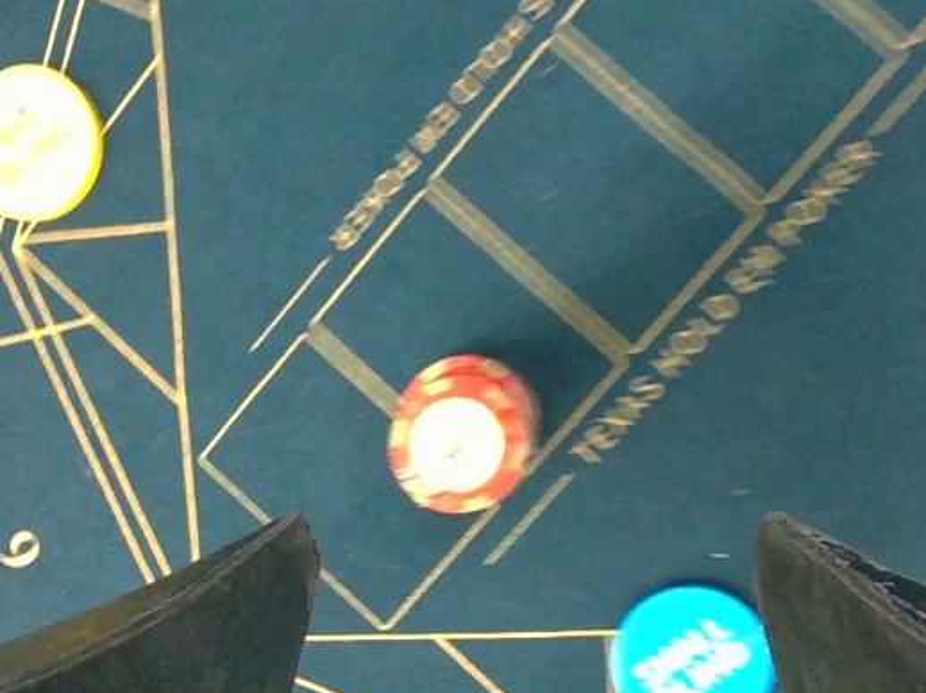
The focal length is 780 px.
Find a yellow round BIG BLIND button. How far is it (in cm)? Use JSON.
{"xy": [31, 125], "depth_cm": 26.6}
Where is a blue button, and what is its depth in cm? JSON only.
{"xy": [689, 658], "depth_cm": 24.8}
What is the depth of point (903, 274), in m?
0.239
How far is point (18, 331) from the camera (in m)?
0.276
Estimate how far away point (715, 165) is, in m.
0.244
